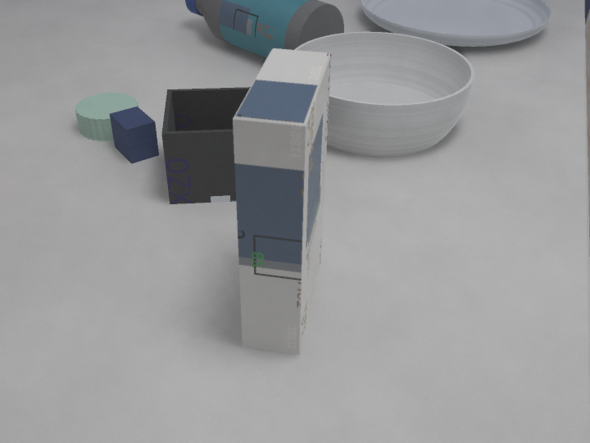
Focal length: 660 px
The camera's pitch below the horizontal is 36 deg.
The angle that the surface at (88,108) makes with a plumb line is 90 deg.
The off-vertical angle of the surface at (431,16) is 90 deg.
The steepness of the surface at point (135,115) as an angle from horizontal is 0 deg.
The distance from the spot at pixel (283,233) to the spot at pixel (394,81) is 312 mm.
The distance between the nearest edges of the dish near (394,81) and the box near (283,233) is 111 mm.
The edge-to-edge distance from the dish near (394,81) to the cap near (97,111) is 110 mm.
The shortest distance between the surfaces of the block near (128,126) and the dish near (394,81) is 98 mm.
